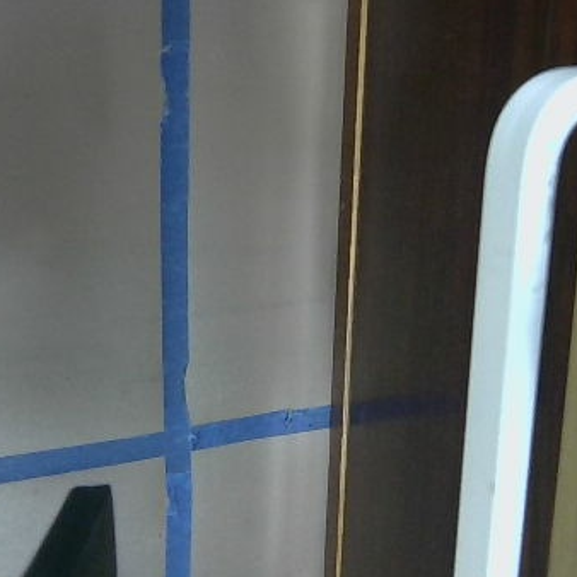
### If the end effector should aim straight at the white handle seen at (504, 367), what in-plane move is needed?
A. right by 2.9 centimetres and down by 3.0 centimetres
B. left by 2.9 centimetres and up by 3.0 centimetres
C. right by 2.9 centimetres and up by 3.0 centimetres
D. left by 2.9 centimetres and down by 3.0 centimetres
C

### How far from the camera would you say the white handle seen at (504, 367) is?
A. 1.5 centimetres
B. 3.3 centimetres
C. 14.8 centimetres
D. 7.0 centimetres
C

